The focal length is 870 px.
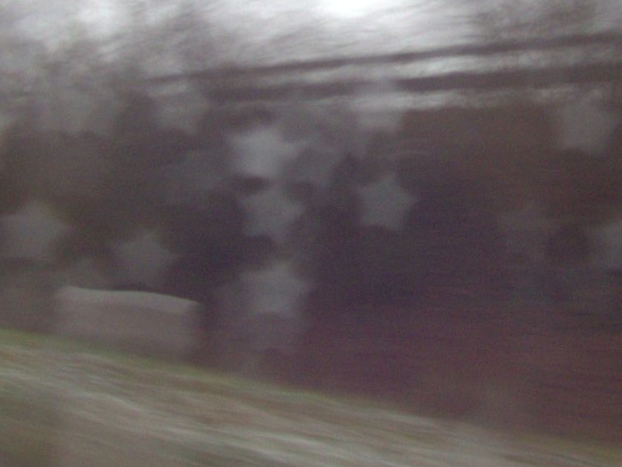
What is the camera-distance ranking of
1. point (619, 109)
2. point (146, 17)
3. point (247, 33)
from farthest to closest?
1. point (146, 17)
2. point (247, 33)
3. point (619, 109)

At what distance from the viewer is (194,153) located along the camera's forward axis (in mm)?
11910

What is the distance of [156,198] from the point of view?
12.0m

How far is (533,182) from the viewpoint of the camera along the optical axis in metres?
9.03

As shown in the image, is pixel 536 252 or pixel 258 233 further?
pixel 258 233

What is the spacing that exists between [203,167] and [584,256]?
17.2 feet

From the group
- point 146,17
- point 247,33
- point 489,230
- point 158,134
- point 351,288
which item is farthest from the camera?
point 146,17

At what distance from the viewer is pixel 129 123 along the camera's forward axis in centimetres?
1333

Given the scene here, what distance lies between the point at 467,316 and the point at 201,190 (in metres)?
4.15

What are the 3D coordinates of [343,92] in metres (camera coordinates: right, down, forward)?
(0.40, -1.69, 10.68)

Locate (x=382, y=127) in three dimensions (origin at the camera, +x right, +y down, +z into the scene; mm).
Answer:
(937, -1345, 11258)

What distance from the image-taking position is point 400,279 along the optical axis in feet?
33.1

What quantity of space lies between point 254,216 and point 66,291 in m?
3.94

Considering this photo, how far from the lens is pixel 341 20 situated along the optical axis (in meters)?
10.0

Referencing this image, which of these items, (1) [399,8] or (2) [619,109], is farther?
(1) [399,8]

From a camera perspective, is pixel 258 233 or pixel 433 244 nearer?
pixel 433 244

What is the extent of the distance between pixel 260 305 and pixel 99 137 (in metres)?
3.63

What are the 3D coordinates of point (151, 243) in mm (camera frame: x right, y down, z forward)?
(-2174, 127, 11980)

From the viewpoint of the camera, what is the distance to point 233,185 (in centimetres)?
1161

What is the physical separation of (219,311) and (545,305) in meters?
4.56

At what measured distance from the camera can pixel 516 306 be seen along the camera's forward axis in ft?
30.0

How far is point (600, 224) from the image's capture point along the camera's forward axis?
9.22 meters

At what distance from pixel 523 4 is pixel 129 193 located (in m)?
6.93
